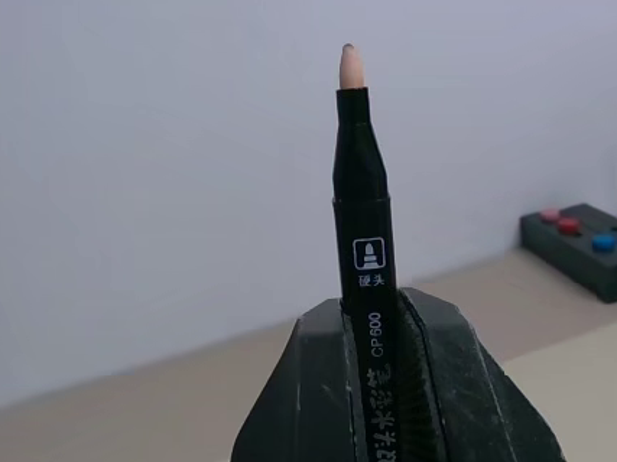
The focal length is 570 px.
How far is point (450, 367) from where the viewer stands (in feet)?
0.23

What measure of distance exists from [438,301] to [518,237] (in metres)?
0.61

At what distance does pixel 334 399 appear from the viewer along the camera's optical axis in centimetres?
6.8

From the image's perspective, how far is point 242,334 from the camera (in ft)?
1.88

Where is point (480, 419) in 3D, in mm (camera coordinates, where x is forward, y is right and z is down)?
(63, 20, 22)

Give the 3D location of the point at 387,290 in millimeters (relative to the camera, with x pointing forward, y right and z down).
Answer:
(94, 13, 10)

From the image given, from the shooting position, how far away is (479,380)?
0.07m

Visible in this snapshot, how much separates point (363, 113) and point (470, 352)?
0.135 feet

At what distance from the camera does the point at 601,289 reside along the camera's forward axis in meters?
0.52

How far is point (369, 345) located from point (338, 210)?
0.02m

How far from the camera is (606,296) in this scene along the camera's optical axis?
51.7 cm

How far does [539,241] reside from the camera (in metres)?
0.62

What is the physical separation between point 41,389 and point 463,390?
54.1cm

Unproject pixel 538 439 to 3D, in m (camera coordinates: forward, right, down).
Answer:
(0.062, 0.026, 0.024)

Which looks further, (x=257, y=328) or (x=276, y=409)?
(x=257, y=328)

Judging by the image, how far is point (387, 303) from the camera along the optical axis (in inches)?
3.68

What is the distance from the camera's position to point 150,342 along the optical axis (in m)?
0.54

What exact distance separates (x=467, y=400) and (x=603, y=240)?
0.54 meters

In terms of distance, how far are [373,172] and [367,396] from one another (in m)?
0.04
